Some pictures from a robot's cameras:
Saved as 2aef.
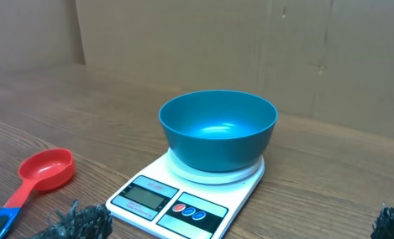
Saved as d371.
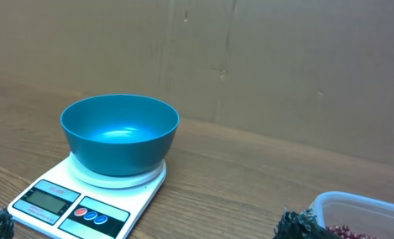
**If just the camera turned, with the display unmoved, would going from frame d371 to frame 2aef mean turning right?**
no

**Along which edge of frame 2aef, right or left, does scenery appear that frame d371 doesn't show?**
left

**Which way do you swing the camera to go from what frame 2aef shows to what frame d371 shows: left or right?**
right

